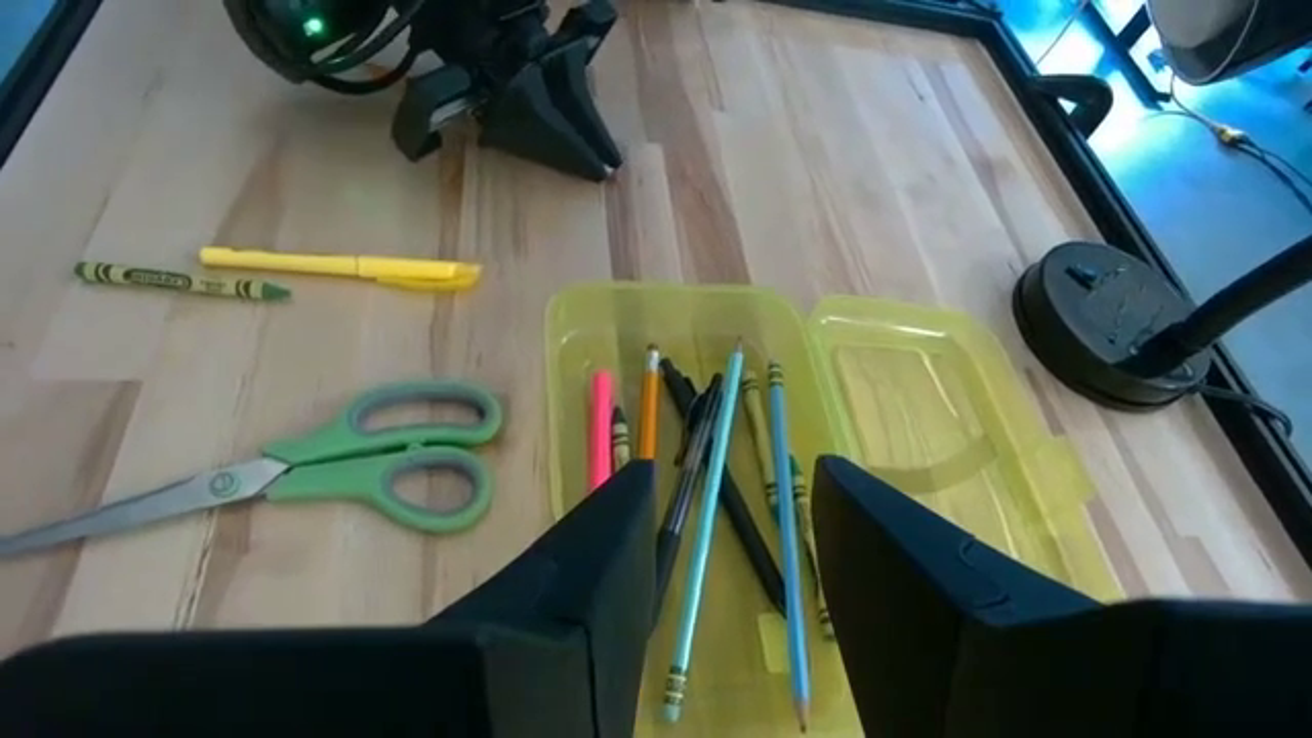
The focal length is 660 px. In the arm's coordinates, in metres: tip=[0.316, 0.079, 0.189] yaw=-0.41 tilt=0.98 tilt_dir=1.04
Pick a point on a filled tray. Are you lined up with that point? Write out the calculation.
Filled tray: at (698, 493)
Spot straight below the gripper: (608, 691)
Gap right in the picture ≈ 0.038 m
Gap up in the picture ≈ 0.091 m
Picture right, in the arm's axes = (cos(yaw), sin(yaw)) = (cos(-0.41), sin(-0.41)) = (0.917, -0.399)
Picture up, in the arm's axes = (-sin(yaw), cos(yaw)) = (0.399, 0.917)
Move = gap right * picture right + gap up * picture up = 0.038 * (0.917, -0.399) + 0.091 * (0.399, 0.917) = (0.071, 0.068) m
New position = tip + move = (0.316, 0.079) + (0.071, 0.068) = (0.387, 0.147) m
Length of the move = sqrt(0.071^2 + 0.068^2) = 0.098 m
Lined up (within 0.02 m)? 0.098 >= 0.02, so no
